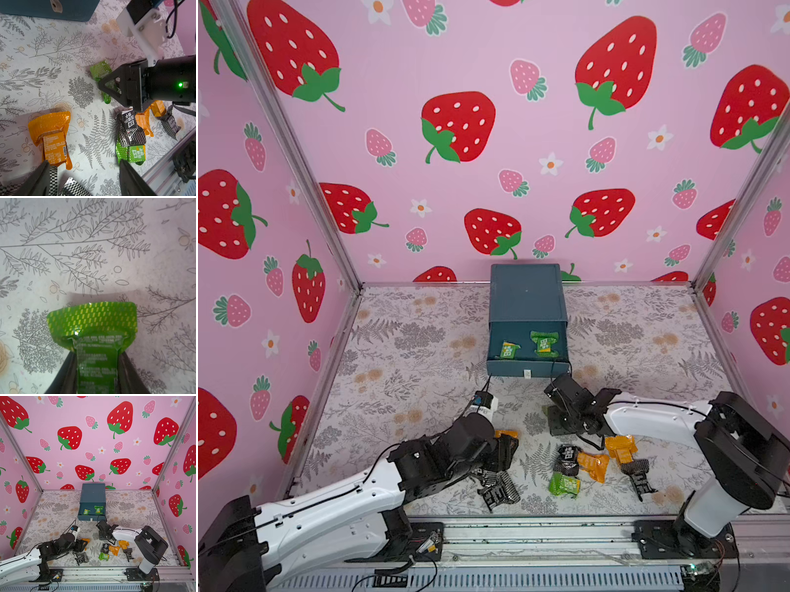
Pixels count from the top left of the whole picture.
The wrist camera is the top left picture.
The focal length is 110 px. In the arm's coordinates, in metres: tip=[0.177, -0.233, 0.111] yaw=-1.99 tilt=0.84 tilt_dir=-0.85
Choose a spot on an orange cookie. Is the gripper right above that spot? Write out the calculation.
Orange cookie: at (51, 134)
Going straight down, the gripper lands at: (63, 151)
Offset right in the image ≈ -0.020 m
Offset up in the image ≈ 0.024 m
Image right, in the arm's axes = (cos(yaw), sin(yaw)) = (cos(-1.99), sin(-1.99)) = (-0.407, -0.913)
Image up, in the arm's axes = (-sin(yaw), cos(yaw)) = (0.913, -0.407)
Move = offset right · image right + offset up · image up = -0.020 · (-0.407, -0.913) + 0.024 · (0.913, -0.407) = (0.030, 0.008) m
Goal = tip + move = (0.177, -0.233) + (0.030, 0.008) = (0.207, -0.225) m
Distance to move = √(0.030² + 0.008²) = 0.031 m
Lined up (within 0.02 m)? 0.031 ≥ 0.02, so no
